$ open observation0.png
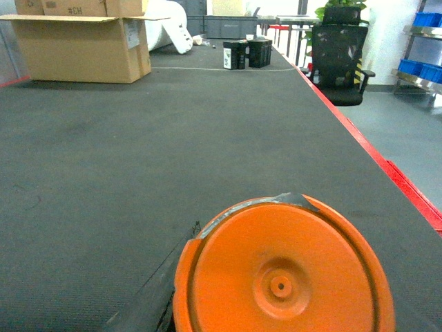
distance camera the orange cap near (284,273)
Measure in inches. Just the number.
2.5
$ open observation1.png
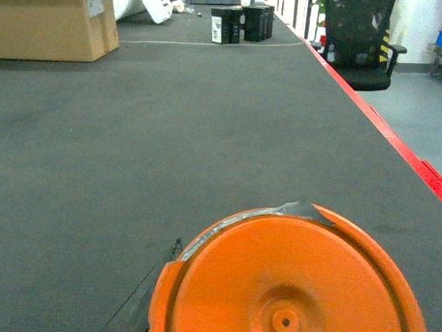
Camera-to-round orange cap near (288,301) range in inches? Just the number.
2.5
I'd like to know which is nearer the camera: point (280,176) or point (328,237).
point (328,237)
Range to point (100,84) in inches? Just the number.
38.0
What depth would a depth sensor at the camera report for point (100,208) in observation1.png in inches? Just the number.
18.8
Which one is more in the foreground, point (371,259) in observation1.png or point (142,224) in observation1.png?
point (371,259) in observation1.png
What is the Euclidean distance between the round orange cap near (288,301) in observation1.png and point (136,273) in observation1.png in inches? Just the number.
13.6
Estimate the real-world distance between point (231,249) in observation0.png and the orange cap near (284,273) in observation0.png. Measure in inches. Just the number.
0.5
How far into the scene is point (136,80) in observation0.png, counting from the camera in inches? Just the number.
48.3
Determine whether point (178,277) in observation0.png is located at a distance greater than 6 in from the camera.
No.
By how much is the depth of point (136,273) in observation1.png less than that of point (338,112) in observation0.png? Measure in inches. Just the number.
20.5
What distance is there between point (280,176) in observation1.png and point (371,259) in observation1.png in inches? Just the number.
19.8
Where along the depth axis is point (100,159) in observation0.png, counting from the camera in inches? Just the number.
23.8
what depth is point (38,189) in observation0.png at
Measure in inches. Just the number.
19.7
